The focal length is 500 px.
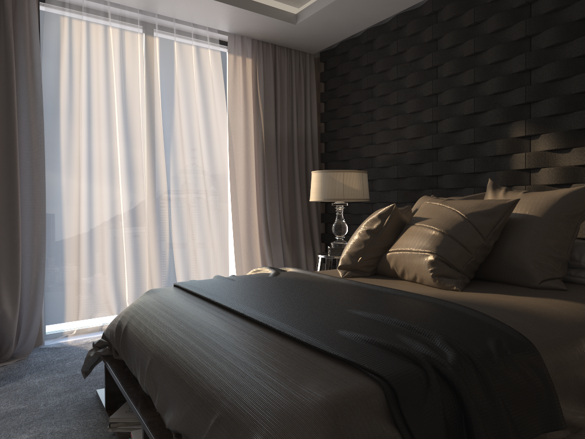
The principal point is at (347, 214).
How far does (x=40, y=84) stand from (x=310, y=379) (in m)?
3.25

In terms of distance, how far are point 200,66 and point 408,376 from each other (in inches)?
148

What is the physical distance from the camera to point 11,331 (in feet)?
10.4

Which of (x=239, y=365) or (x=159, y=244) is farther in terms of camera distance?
(x=159, y=244)

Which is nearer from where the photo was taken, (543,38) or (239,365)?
(239,365)

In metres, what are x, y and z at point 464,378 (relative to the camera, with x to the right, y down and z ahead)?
(0.30, 0.42, 1.29)

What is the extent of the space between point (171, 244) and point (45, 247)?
0.90 meters

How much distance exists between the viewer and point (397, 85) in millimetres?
4064

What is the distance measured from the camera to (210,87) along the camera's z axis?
4314 mm

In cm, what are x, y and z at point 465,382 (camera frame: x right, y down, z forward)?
(30, 43, 128)

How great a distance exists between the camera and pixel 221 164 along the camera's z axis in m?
4.42

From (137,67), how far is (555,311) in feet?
11.4

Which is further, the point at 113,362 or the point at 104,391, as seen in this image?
the point at 104,391

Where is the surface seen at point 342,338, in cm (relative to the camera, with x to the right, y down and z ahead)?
(-2, 35, 142)

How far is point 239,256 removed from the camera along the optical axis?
4540 mm

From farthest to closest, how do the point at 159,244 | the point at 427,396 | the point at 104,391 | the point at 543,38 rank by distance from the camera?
the point at 159,244
the point at 543,38
the point at 104,391
the point at 427,396

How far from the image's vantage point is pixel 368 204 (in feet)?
14.5

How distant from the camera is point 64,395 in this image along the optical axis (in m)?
2.62

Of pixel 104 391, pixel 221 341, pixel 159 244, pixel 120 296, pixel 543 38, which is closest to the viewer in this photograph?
pixel 221 341

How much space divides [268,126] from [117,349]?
9.41 ft

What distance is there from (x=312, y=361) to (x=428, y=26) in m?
3.09

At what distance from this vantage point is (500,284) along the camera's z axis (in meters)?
2.29

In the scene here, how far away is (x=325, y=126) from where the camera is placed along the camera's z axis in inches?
197
